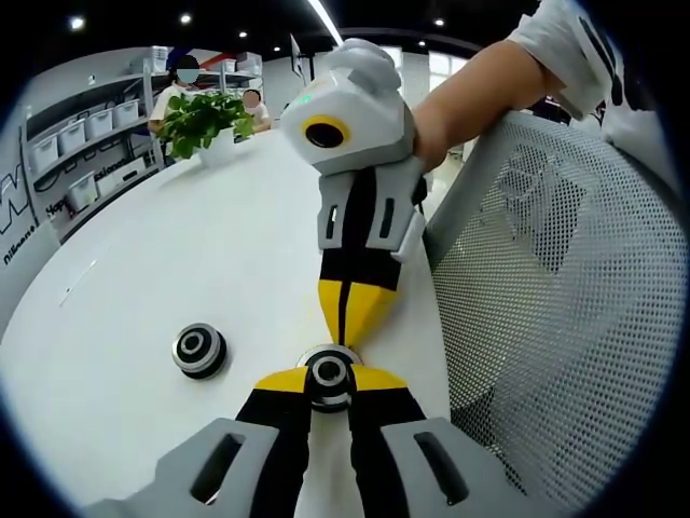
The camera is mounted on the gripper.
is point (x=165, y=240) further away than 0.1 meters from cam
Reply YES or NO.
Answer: YES
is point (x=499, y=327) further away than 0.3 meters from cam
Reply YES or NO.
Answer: NO
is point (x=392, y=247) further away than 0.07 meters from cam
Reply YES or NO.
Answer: YES
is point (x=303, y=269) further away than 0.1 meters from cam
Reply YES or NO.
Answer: YES
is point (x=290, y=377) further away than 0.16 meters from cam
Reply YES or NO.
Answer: NO
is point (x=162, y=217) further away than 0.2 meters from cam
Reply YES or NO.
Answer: YES
